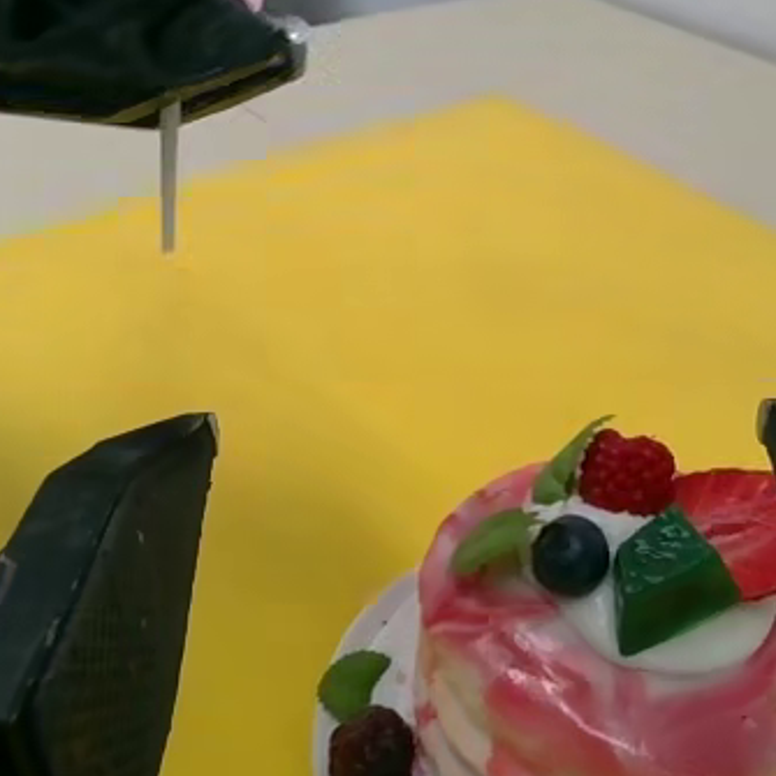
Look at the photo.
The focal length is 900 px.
Operator: From what you can see on screen, is the cake up or down from the strawberry @ column 735, row 508? Answer in JSON.
Robot: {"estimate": "down"}
Operator: With respect to the image's vertical axis, is the raspberry displaced down or up from the cake? Answer in JSON.
Robot: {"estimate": "up"}
Operator: Tell me: right or left, which way does the strawberry @ column 735, row 508 have to move to be centred across the width of the photo? Answer in JSON.
Robot: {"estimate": "left"}
